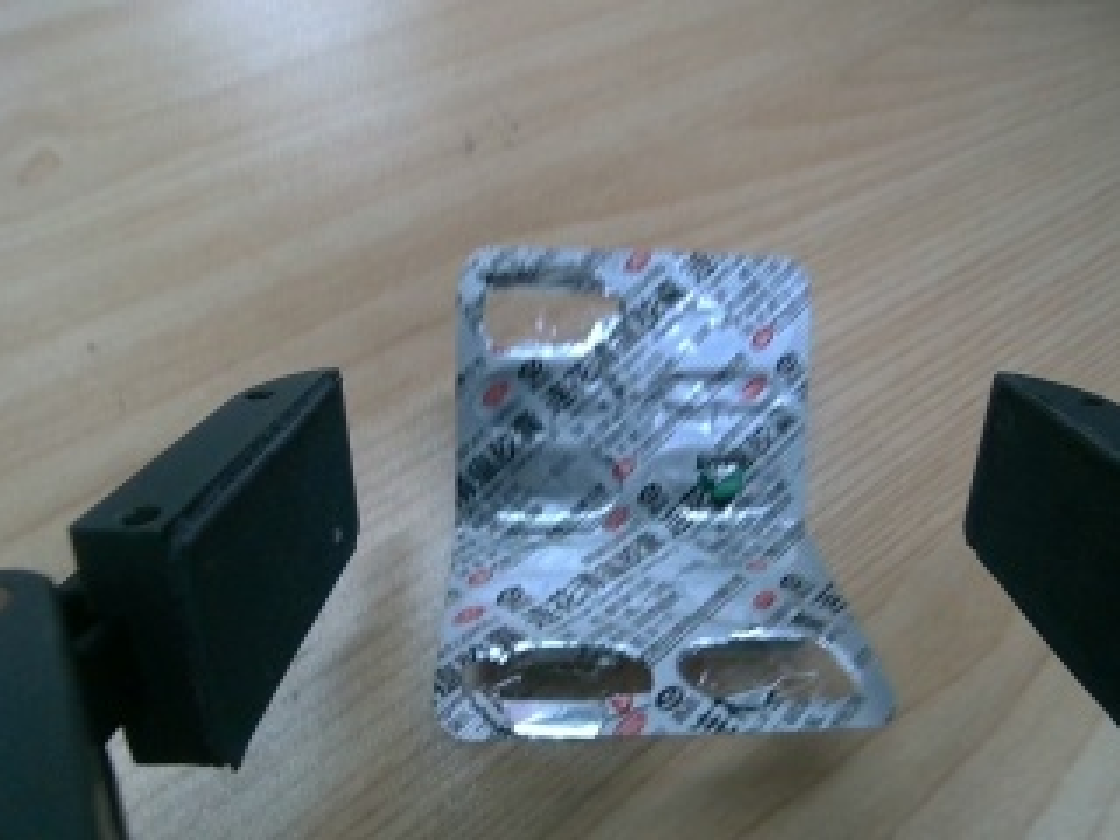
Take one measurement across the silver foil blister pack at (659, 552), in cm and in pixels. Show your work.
Physical size ≈ 7.0 cm
Edge pixels: (653, 253), (663, 732)
Apparent size = sqrt((663 - 653)^2 + (732 - 253)^2) = 479 px
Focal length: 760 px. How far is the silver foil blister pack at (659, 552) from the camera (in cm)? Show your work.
Depth = focal length * physical size / apparent size = 760 * 7.0 / 479 = 11.1 cm
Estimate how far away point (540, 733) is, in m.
0.09
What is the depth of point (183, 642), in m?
0.07
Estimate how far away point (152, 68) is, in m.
0.16
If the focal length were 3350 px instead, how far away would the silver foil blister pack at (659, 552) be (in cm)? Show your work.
Depth = focal length * physical size / apparent size = 3350 * 7.0 / 479 = 49.0 cm
